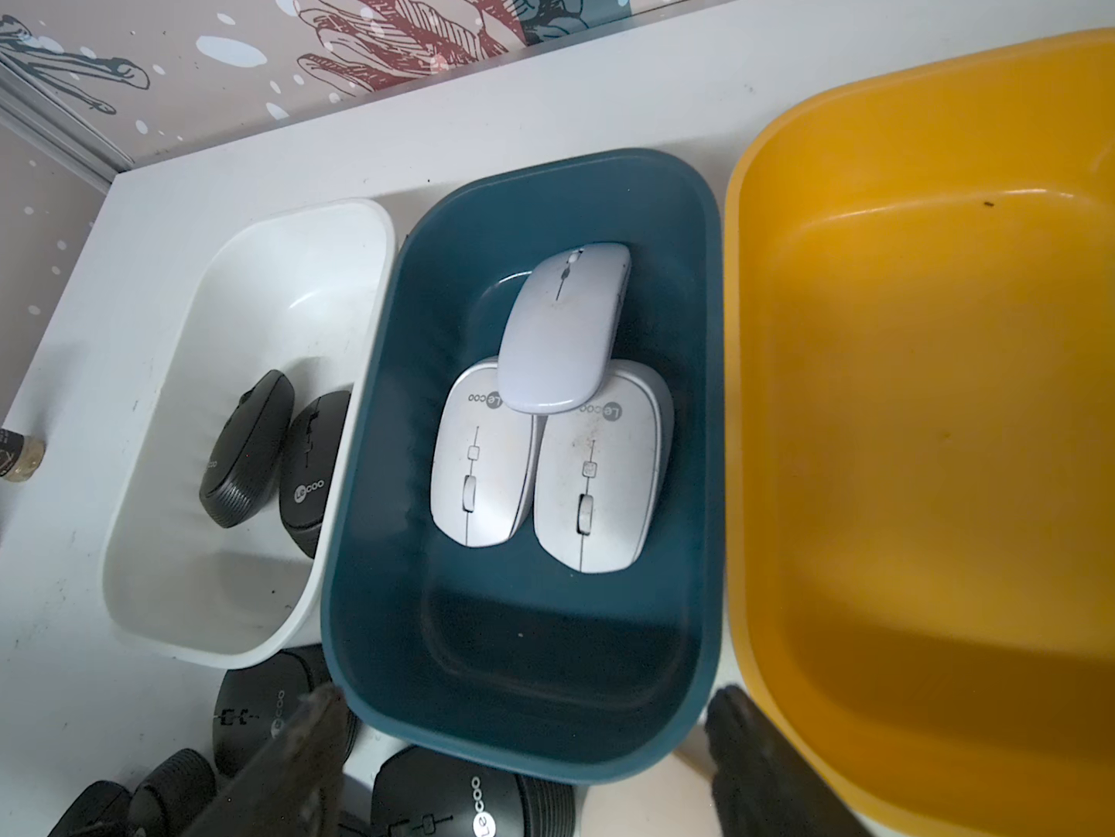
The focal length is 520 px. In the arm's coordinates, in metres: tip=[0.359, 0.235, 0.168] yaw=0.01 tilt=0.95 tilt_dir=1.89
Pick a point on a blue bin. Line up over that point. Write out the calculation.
Blue bin: at (534, 667)
Spot straight below the gripper: (664, 688)
Offset right in the image ≈ -0.061 m
Offset up in the image ≈ 0.007 m
Image right, in the arm's axes = (cos(yaw), sin(yaw)) = (cos(0.01), sin(0.01)) = (1.000, 0.010)
Image up, in the arm's axes = (-sin(yaw), cos(yaw)) = (-0.010, 1.000)
Move = offset right × image right + offset up × image up = -0.061 × (1.000, 0.010) + 0.007 × (-0.010, 1.000) = (-0.061, 0.006) m
New position = tip + move = (0.359, 0.235) + (-0.061, 0.006) = (0.298, 0.241) m
Distance to move = √((-0.061)² + 0.006²) = 0.061 m
Lined up before moving (within 0.02 m)? 0.061 ≥ 0.02, so no
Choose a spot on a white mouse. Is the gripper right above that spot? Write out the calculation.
White mouse: at (606, 445)
Spot straight below the gripper: (664, 688)
Offset right in the image ≈ -0.013 m
Offset up in the image ≈ 0.093 m
Image right, in the arm's axes = (cos(yaw), sin(yaw)) = (cos(0.01), sin(0.01)) = (1.000, 0.010)
Image up, in the arm's axes = (-sin(yaw), cos(yaw)) = (-0.010, 1.000)
Move = offset right × image right + offset up × image up = -0.013 × (1.000, 0.010) + 0.093 × (-0.010, 1.000) = (-0.014, 0.093) m
New position = tip + move = (0.359, 0.235) + (-0.014, 0.093) = (0.345, 0.328) m
Distance to move = √((-0.014)² + 0.093²) = 0.094 m
Lined up (within 0.02 m)? 0.094 ≥ 0.02, so no
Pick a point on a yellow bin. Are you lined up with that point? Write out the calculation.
Yellow bin: at (1003, 219)
Spot straight below the gripper: (664, 688)
Offset right in the image ≈ 0.167 m
Offset up in the image ≈ 0.178 m
Image right, in the arm's axes = (cos(yaw), sin(yaw)) = (cos(0.01), sin(0.01)) = (1.000, 0.010)
Image up, in the arm's axes = (-sin(yaw), cos(yaw)) = (-0.010, 1.000)
Move = offset right × image right + offset up × image up = 0.167 × (1.000, 0.010) + 0.178 × (-0.010, 1.000) = (0.165, 0.180) m
New position = tip + move = (0.359, 0.235) + (0.165, 0.180) = (0.524, 0.415) m
Distance to move = √(0.165² + 0.180²) = 0.244 m
Lined up (within 0.02 m)? 0.244 ≥ 0.02, so no
